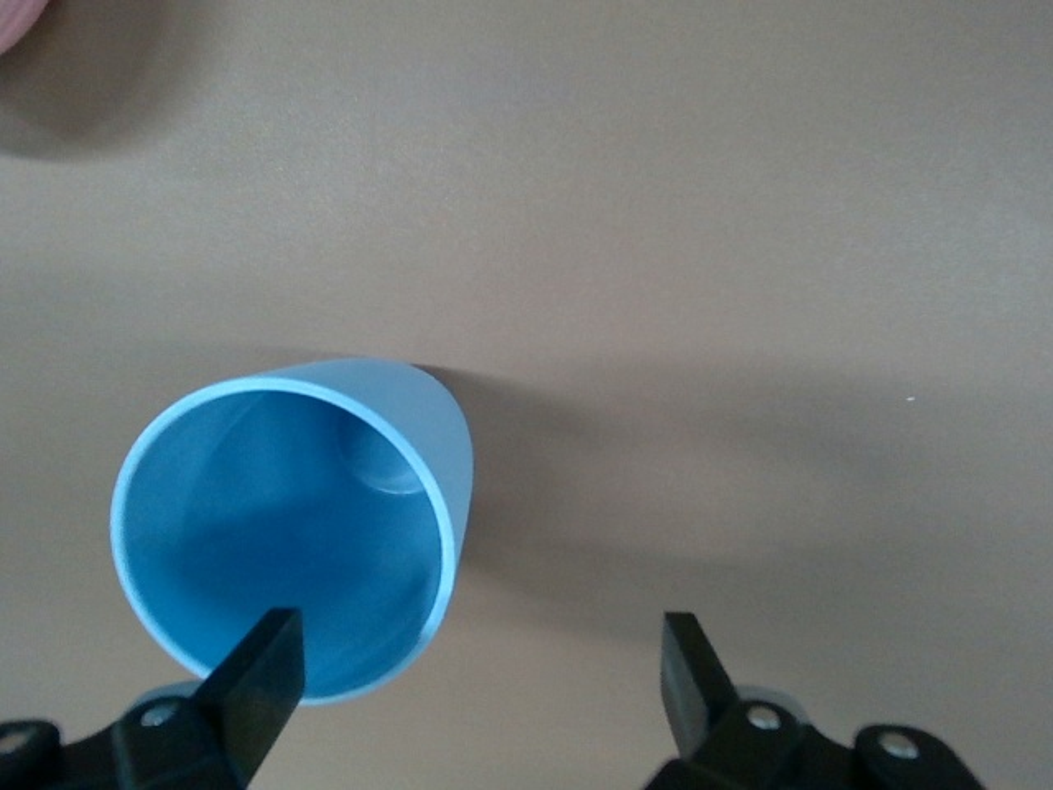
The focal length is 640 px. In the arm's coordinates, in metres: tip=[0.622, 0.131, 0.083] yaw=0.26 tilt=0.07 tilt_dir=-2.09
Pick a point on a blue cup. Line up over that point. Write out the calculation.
Blue cup: at (308, 486)
Where the gripper would land: (511, 514)
Error right in the image ≈ -0.071 m
Error up in the image ≈ 0.018 m
Image right, in the arm's axes = (cos(yaw), sin(yaw)) = (cos(0.26), sin(0.26)) = (0.966, 0.257)
Image up, in the arm's axes = (-sin(yaw), cos(yaw)) = (-0.257, 0.966)
Move = error right * image right + error up * image up = -0.071 * (0.966, 0.257) + 0.018 * (-0.257, 0.966) = (-0.073, -0.001) m
New position = tip + move = (0.622, 0.131) + (-0.073, -0.001) = (0.549, 0.130) m
Distance to move = sqrt((-0.073)^2 + (-0.001)^2) = 0.073 m
Already lined up (within 0.02 m)? 0.073 >= 0.02, so no
